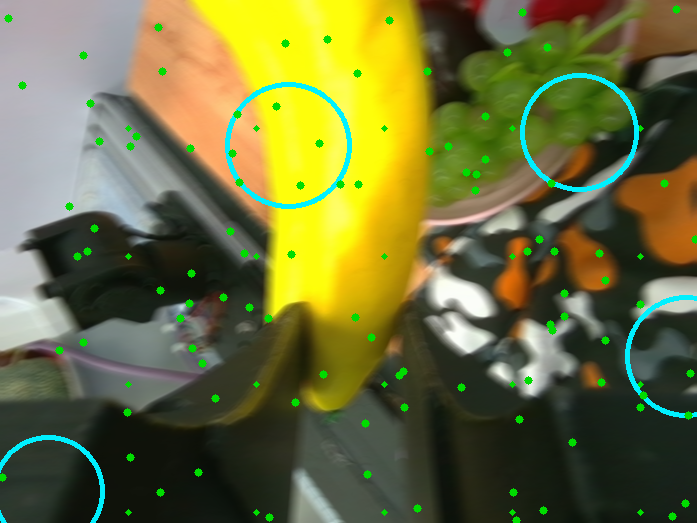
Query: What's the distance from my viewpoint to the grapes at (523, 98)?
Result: 8.0 inches
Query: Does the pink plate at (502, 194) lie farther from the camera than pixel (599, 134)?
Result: yes
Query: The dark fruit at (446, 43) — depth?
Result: 9.0 inches
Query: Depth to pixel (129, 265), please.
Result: 14.2 inches
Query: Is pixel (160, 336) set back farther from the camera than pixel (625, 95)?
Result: yes
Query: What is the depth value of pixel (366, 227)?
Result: 4.8 inches
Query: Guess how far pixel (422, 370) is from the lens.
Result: 3.5 inches
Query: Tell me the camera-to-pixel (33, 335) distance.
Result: 13.5 inches
